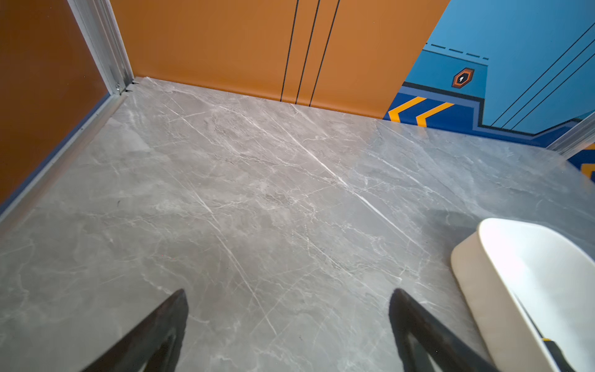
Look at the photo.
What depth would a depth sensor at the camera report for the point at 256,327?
~20.3 cm

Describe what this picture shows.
Two dark, blurry gripper fingers reach over a grey marble-patterned surface with a white container at the right, bordered by orange and blue printed panels.

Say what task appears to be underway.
It isn't clear, but the gripper is held over a mostly bare surface near a container, perhaps ready to pick or place something.

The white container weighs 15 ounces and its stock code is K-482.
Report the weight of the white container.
15 ounces

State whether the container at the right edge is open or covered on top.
It is open on top, with no lid over it.

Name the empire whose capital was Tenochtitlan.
Tenochtitlan was the capital of the Aztec Empire.

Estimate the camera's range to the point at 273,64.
~44.1 cm

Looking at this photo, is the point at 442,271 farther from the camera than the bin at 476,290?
Yes

